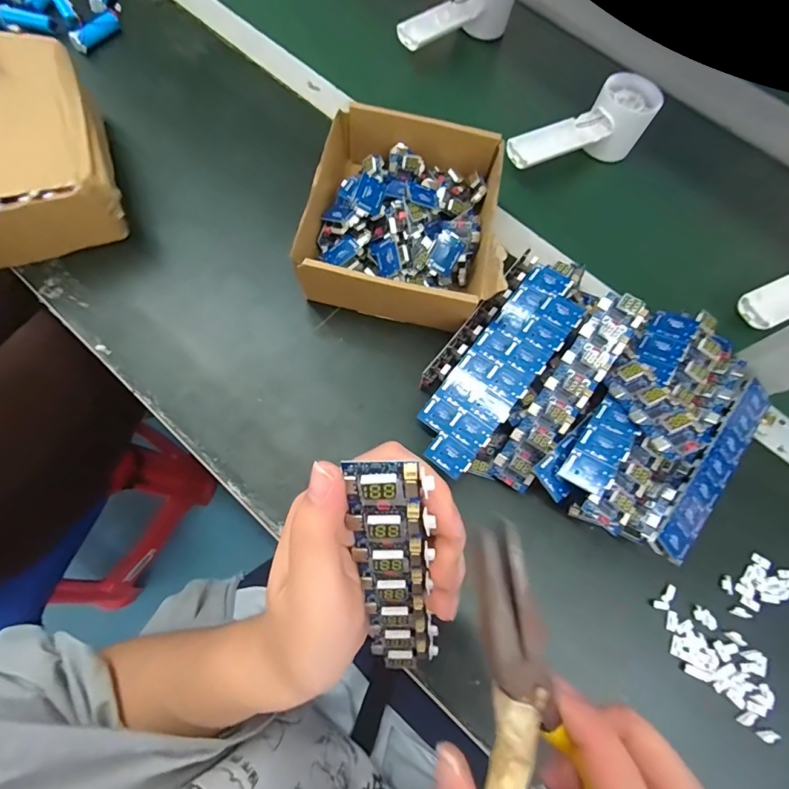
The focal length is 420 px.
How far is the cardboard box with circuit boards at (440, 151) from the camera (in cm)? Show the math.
Opposite edges: (397, 111), (398, 323)
True size ~ 17.3 cm
Size in the image = sqrt((398 - 397)**2 + (323 - 111)**2) = 212 px
Distance from the camera = focal length * true size / size in the image = 420 * 17.3 / 212 = 34.3 cm
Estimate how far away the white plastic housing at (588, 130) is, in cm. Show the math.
Opposite edges: (519, 169), (655, 84)
True size ~ 16.1 cm
Size in the image = sqrt((655 - 519)**2 + (169 - 84)**2) = 160 px
Distance from the camera = focal length * true size / size in the image = 420 * 16.1 / 160 = 42.3 cm
